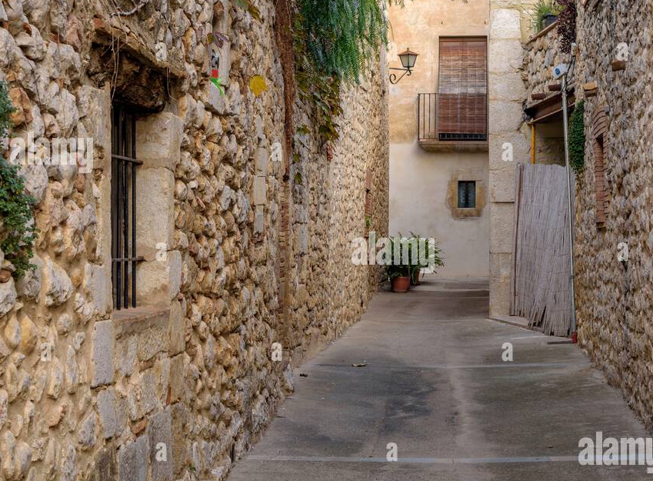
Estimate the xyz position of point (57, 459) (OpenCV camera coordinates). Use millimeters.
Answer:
(-833, 678, 2948)

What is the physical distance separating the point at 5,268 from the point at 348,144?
32.9ft

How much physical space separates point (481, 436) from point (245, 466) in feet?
5.39

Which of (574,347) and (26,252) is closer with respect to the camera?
(26,252)

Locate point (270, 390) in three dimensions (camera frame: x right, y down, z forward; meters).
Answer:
(-0.41, 1.09, 6.80)

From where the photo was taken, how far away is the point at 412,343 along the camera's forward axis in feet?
35.4

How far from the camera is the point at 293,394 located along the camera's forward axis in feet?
25.0

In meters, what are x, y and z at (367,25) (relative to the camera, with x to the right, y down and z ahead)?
(0.39, -2.03, 9.03)

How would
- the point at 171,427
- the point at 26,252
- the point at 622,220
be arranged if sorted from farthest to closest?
the point at 622,220
the point at 171,427
the point at 26,252

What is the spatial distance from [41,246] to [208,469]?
240 centimetres

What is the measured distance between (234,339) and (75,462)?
2.58 metres

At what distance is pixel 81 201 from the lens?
3237 millimetres

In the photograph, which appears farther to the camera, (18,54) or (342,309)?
(342,309)

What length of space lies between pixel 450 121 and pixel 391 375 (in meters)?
13.4

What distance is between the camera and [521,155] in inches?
516

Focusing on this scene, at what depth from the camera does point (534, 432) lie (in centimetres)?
626

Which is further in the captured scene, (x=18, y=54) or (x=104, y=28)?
(x=104, y=28)

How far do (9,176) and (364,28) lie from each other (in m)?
6.71

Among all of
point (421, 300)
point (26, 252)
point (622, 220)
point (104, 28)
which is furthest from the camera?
point (421, 300)

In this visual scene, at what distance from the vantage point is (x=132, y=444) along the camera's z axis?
12.3 feet

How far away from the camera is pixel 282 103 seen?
7680 millimetres

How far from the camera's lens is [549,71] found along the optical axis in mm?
12008

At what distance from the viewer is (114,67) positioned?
11.7 ft
